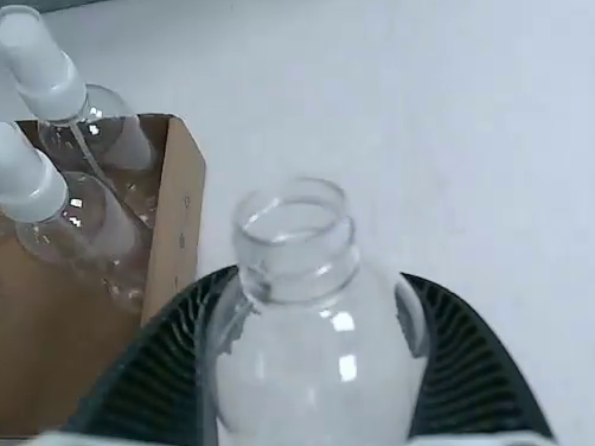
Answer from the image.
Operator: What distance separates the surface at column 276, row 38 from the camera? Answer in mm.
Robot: 371 mm
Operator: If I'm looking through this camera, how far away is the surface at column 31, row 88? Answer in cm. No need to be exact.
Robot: 22 cm
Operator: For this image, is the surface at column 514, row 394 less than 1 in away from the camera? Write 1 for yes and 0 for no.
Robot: 0
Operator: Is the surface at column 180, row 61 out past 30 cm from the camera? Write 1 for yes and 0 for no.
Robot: 1
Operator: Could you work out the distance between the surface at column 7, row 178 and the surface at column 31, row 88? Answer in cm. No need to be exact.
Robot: 5 cm
